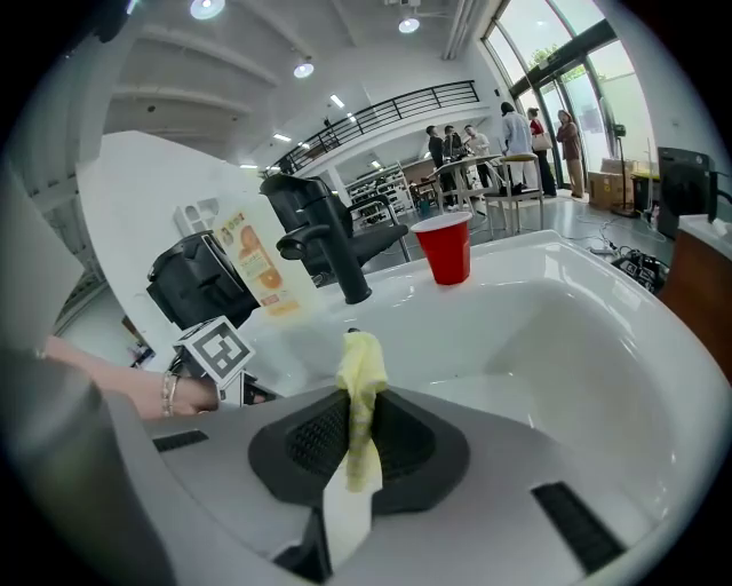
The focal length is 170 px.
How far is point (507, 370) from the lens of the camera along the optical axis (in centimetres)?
17.3

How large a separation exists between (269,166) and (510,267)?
7.65 metres

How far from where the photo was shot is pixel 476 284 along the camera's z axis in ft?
0.62

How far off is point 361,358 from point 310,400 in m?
0.04

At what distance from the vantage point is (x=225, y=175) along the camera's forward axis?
0.20 meters

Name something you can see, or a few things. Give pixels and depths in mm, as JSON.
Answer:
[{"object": "cloth", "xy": [361, 394], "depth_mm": 87}]

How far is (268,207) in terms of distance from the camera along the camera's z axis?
23.6 cm

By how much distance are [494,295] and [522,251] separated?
0.362 ft

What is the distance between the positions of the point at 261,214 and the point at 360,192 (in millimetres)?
5924

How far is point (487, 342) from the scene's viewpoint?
18.0cm

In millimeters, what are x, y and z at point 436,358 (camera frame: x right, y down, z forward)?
(93, 78, 212)

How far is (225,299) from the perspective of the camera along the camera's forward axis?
1.02 m

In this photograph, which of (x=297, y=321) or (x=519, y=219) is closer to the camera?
(x=297, y=321)

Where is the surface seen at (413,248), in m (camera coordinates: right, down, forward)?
(0.541, -0.575, 1.881)

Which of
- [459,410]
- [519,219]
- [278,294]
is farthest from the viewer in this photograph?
[519,219]

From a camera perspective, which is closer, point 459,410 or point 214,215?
point 459,410

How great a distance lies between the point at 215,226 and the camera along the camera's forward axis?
8.44 inches

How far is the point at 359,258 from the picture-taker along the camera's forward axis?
69.6 cm
